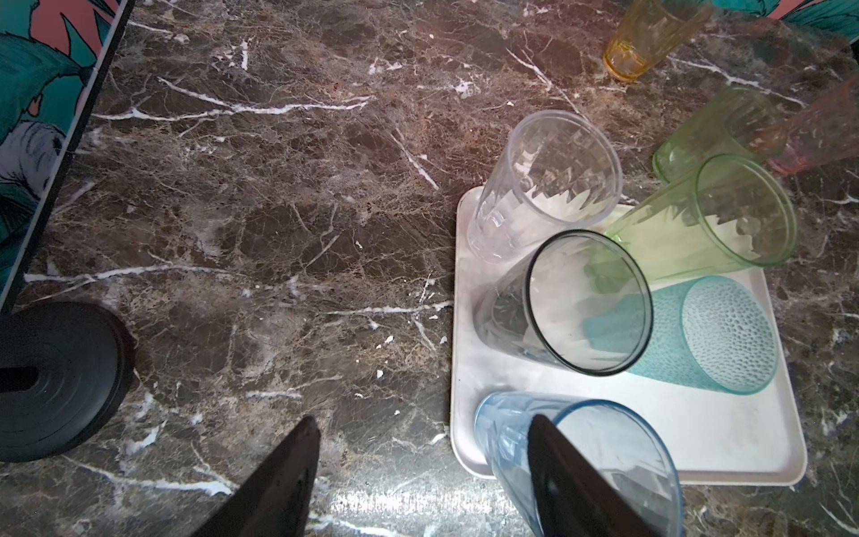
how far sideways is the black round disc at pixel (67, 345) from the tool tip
Left by 28.9 cm.
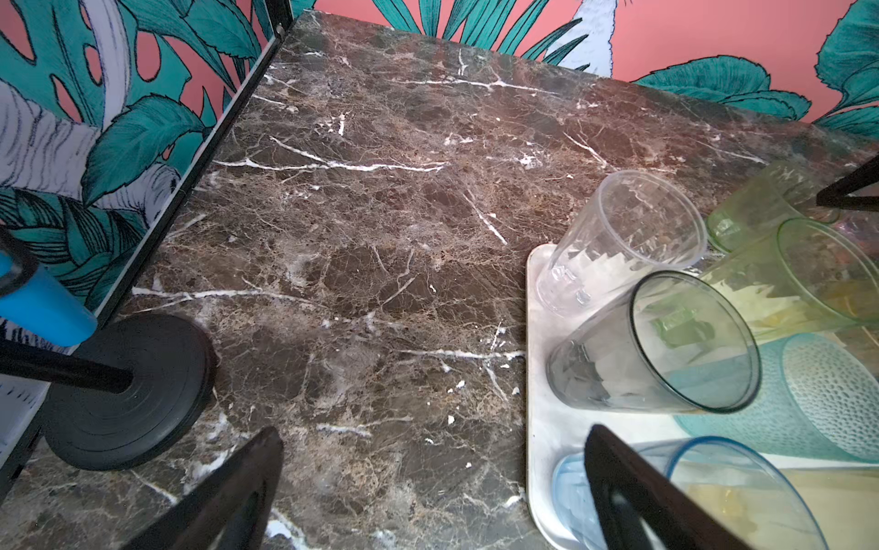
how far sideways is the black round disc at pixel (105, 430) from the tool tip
Left by 24.7 cm.
